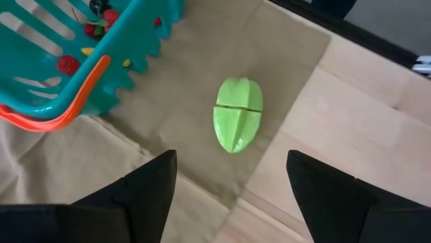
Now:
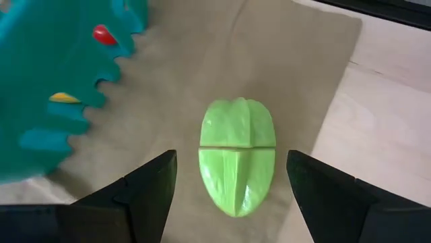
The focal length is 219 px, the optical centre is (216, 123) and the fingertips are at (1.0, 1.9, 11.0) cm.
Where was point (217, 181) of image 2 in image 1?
[223, 128]
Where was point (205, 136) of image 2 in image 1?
[220, 98]
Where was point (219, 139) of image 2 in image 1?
[228, 102]
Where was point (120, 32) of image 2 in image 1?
[167, 21]
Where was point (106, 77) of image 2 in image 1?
[153, 52]
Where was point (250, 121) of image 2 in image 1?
[249, 93]
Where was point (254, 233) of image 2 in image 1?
[241, 164]
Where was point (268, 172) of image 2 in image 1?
[255, 126]
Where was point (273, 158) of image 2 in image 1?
[259, 118]
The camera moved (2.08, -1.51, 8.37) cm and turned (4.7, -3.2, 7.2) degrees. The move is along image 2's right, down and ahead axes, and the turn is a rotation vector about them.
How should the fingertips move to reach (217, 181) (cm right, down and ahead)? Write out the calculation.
In image 1: (223, 128)
Lens distortion: small
Without the rotation = (223, 128) rotated by (-4.7, 3.2, -7.2) degrees = (237, 144)
Shift in y = 144 − 181 = -37 px
Pixels from centre = 144 − 123 = 21 px
Depth = (focal length × move down − pixels from centre × move ahead) ÷ shift = (219 × (-1.51) − 21 × 8.37) ÷ (-37) = (-330.69 − 175.77) ÷ (-37) = -506.46 ÷ (-37) = 13.7 cm
Right of the camera = (x − centre x) × depth ÷ focal length = (217 − 216) × 13.7 ÷ 219 = 0.1 cm
Down from the camera = (y − centre y) × depth ÷ focal length = (181 − 123) × 13.7 ÷ 219 = 3.6 cm
Offset = (right, down, depth) − fingertips = (0.1, 3.6, 13.7) − (1.0, 1.9, 11.0) = (-0.9, 1.7, 2.7) cm
Between the fingers? no
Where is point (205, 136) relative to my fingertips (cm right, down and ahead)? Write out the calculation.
In image 1: (220, 98)
Lens distortion: small
Without the rotation = (220, 98) rotated by (-4.7, 3.2, -7.2) degrees = (230, 115)
Shift in x = 230 − 205 = 25 px
Pixels from centre = 230 − 216 = 14 px
Depth = (focal length × move right − pixels from centre × move ahead) ÷ shift = (219 × 2.08 − 14 × 8.37) ÷ 25 = (455.52 − 117.18) ÷ 25 = 338.34 ÷ 25 = 13.5 cm
Right of the camera = (x − centre x) × depth ÷ focal length = (205 − 216) × 13.5 ÷ 219 = -0.7 cm
Down from the camera = (y − centre y) × depth ÷ focal length = (136 − 123) × 13.5 ÷ 219 = 0.8 cm
Offset = (right, down, depth) − fingertips = (-0.7, 0.8, 13.5) − (1.0, 1.9, 11.0) = (-1.7, -1.1, 2.5) cm
Between the fingers? no
